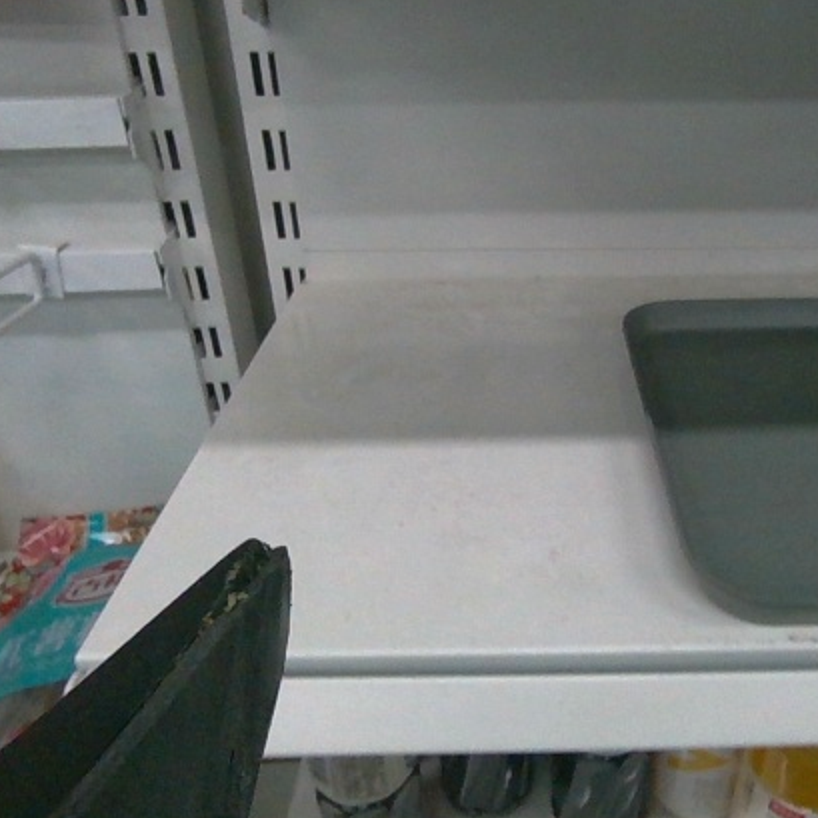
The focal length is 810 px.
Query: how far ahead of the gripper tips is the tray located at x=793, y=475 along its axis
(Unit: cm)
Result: Measured along the approach axis, the fingertips are short of the tray located at x=793, y=475 by 22.1 cm.
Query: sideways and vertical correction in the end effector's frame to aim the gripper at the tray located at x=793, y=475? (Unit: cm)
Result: To center the tray located at x=793, y=475 on the tool axis, the gripper moves 11.4 cm to the right and 15.8 cm down.
